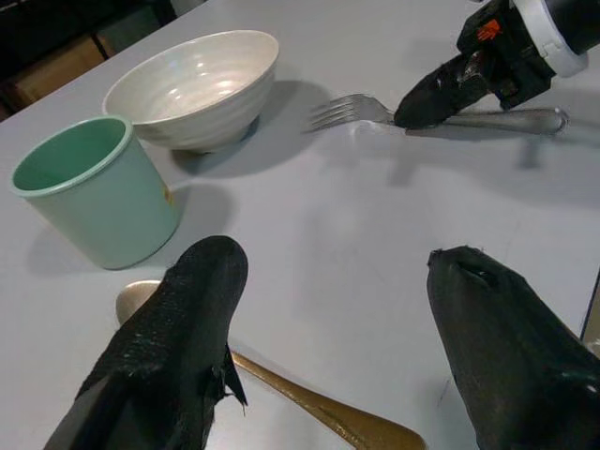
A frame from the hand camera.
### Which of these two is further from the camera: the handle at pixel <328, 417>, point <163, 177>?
Looks like point <163, 177>.

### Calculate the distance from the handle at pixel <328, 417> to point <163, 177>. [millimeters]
It's about 251 millimeters.

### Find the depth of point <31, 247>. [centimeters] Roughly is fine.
Roughly 32 centimeters.

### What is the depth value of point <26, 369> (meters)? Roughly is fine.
It's 0.23 meters away.

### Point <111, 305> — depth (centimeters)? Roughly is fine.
I'd say 25 centimeters.

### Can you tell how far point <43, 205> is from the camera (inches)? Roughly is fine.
Roughly 8 inches.

